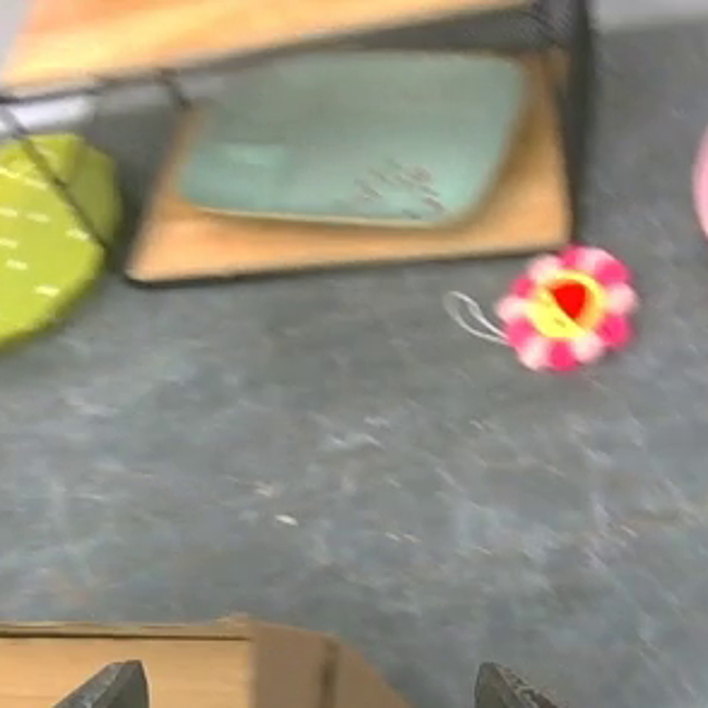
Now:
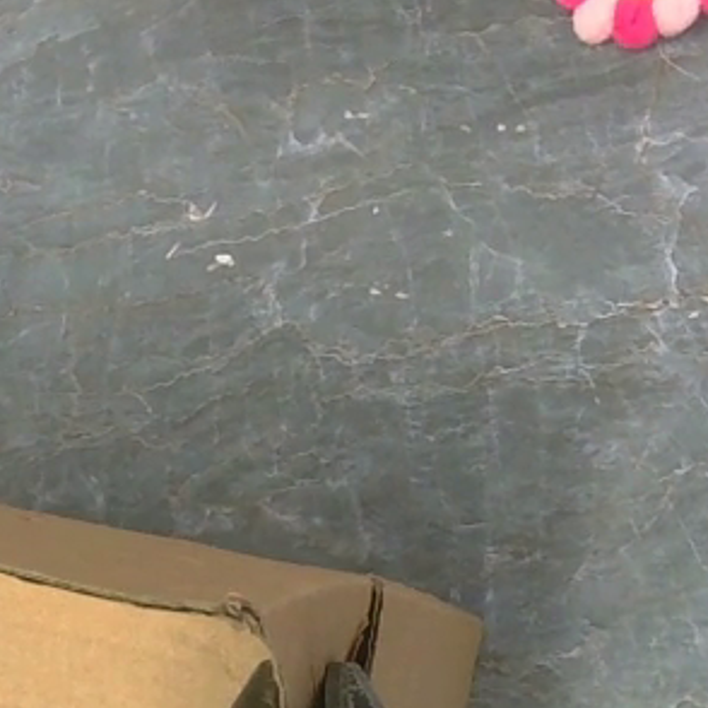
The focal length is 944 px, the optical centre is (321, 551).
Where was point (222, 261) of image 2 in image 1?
[285, 521]
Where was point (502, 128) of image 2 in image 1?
[478, 426]
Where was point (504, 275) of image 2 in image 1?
[484, 522]
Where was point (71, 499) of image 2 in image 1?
hidden
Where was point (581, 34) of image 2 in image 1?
[526, 364]
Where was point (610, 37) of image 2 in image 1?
[545, 365]
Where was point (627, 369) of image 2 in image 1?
[574, 580]
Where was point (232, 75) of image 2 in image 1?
[291, 399]
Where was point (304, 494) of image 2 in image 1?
hidden
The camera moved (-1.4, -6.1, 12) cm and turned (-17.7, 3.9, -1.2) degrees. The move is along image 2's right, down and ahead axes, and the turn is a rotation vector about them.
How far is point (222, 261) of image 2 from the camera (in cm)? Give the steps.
In image 1: (285, 521)
Lens distortion: small
With the camera's turn undone = (285, 521) rotated by (17.7, -3.9, 1.2) degrees = (220, 214)
Shift in y = 214 − 261 = -47 px
Pixels from centre = 214 − 551 = -337 px
Depth = (focal length × move down − pixels from centre × move ahead) / shift = (944 × (-6.1) − (-337) × 12) / (-47) = (-5758.4 − (-4044)) / (-47) = -1714.4 / (-47) = 36.5 cm
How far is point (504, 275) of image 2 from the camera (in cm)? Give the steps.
In image 1: (484, 522)
Lens distortion: small
With the camera's turn undone = (484, 522) rotated by (17.7, -3.9, 1.2) degrees = (429, 222)
Shift in x = 429 − 504 = -75 px
Pixels from centre = 429 − 321 = 108 px
Depth = (focal length × move right − pixels from centre × move ahead) / shift = (944 × (-1.4) − 108 × 12) / (-75) = (-1321.6 − 1296) / (-75) = -2617.6 / (-75) = 34.9 cm
